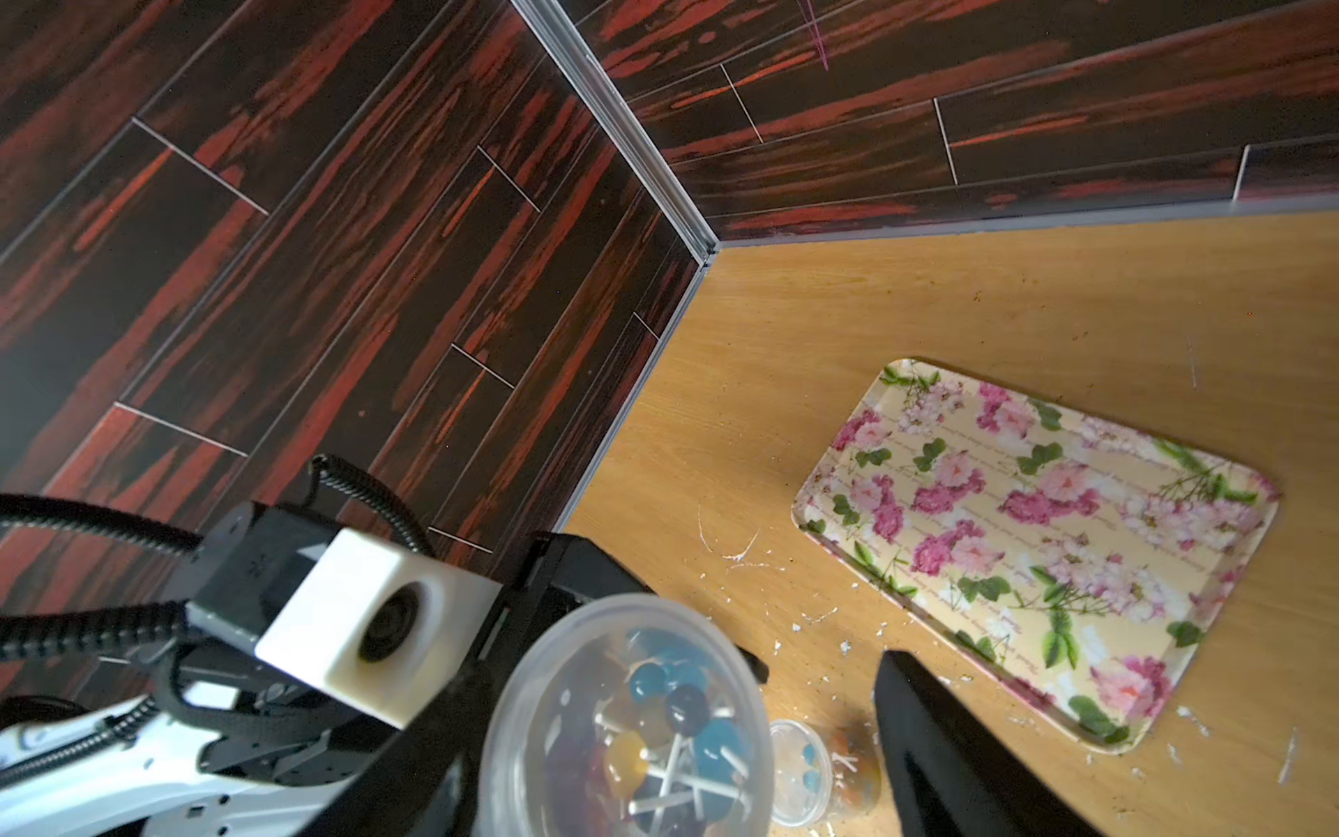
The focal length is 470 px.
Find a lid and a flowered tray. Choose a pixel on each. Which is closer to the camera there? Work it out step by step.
Lid: pixel (802, 759), depth: about 31.0 cm
Flowered tray: pixel (1062, 538), depth: about 37.1 cm
Compare the depths: 31.0 < 37.1
Closer: lid
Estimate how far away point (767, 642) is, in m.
0.473
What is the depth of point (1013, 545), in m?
0.388
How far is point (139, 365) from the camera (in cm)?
46.7
